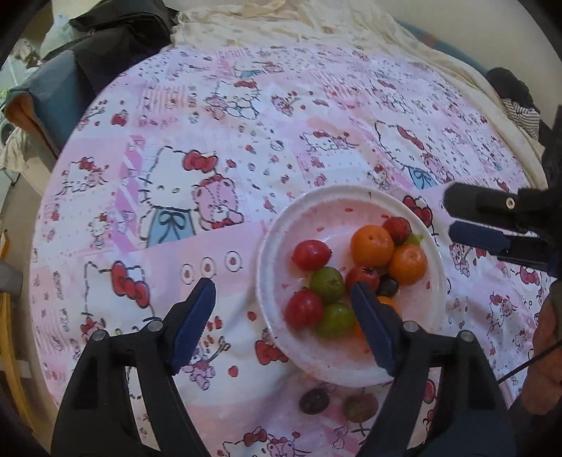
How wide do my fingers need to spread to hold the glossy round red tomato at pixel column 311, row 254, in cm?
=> ~3.1cm
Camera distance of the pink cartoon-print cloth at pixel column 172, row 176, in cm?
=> ~21.6cm
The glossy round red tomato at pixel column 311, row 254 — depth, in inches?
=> ~7.3in
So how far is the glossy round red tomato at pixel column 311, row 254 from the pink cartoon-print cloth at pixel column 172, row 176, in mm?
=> ~170mm
